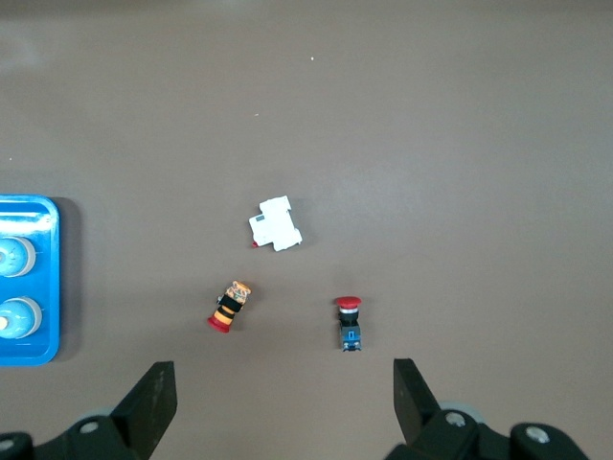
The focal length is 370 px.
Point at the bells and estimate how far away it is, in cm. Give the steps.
Pixel: (11, 257)
Endpoints: (18, 238), (18, 275)
Span in pixels = 275 - 238 = 37 px
True span ≈ 5.8 cm
Distance from the camera = focal length × true span / span in pixels = 370 × 5.8 / 37 = 58.0 cm
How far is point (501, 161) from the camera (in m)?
0.59
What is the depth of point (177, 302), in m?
0.59
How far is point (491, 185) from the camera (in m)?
0.59
